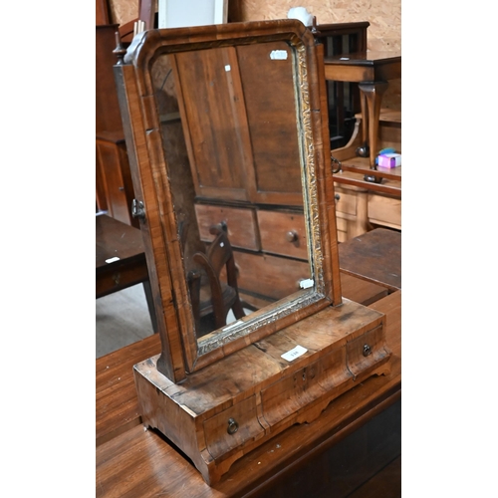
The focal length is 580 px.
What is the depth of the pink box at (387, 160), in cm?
209.0
